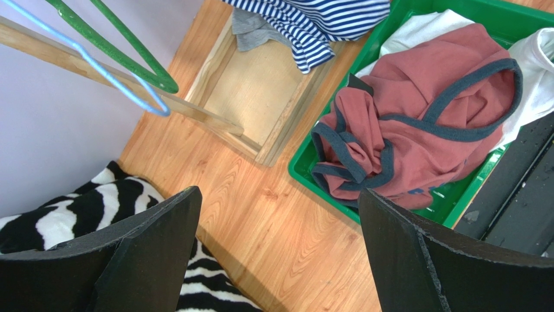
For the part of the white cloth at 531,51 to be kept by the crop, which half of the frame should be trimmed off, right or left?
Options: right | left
left
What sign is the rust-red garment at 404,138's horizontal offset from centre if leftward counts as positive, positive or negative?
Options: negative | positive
negative
